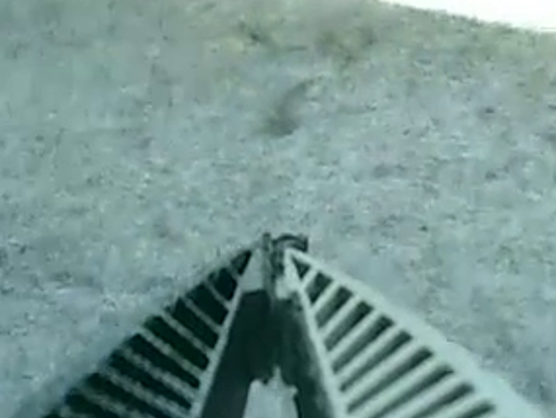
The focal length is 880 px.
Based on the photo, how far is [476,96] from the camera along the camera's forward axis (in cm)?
29.2

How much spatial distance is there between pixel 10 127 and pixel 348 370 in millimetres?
215

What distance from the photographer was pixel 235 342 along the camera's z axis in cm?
11.3

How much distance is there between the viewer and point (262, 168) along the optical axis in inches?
10.82

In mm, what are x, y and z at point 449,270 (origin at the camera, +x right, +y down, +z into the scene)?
(48, 17, 247)

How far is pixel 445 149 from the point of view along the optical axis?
27.7cm

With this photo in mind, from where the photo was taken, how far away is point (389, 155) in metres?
0.276

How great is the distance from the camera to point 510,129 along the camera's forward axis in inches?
11.10

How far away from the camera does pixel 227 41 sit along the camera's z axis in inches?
12.39

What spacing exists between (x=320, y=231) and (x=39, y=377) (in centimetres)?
8.5

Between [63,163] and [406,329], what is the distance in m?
0.193

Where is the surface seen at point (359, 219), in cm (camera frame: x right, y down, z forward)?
(2.4, 0.3, 26.0)

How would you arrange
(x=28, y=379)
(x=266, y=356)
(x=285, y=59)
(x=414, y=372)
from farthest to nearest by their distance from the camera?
(x=285, y=59) > (x=28, y=379) > (x=266, y=356) > (x=414, y=372)

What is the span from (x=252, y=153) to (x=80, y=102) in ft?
0.209

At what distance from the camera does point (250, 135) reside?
28.4 centimetres

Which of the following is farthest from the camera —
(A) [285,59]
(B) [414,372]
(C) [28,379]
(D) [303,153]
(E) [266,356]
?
(A) [285,59]

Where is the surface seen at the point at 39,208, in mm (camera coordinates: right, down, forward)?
(-71, -1, 269)

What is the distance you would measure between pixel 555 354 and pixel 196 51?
16.1 centimetres

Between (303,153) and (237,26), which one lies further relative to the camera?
(237,26)

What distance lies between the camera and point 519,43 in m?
0.309

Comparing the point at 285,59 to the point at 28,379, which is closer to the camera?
the point at 28,379

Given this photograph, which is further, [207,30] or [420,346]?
[207,30]

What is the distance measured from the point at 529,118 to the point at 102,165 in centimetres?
13.9
